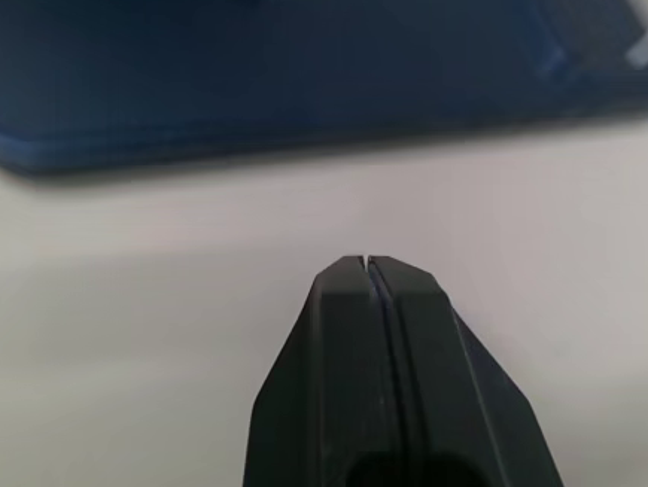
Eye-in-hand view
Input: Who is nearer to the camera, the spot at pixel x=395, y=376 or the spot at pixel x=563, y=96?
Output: the spot at pixel x=395, y=376
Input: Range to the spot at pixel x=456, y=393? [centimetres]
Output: 6.3 centimeters
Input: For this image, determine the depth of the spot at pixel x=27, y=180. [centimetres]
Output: 10.5 centimeters
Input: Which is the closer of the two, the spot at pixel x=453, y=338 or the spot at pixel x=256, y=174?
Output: the spot at pixel x=453, y=338
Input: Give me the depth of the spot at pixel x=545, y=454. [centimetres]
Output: 6.1 centimeters
